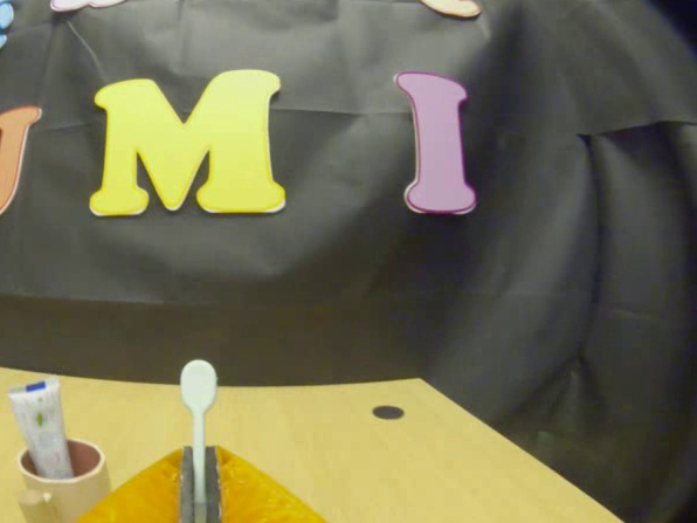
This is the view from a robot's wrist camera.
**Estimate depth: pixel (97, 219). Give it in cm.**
around 56.7 centimetres

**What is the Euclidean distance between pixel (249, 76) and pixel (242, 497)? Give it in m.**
around 0.745 metres

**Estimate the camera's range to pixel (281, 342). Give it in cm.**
around 66.2 centimetres

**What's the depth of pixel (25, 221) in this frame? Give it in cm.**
around 52.5 centimetres

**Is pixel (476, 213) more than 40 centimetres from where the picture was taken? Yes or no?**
yes

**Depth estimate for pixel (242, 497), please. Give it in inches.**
around 3.6 inches

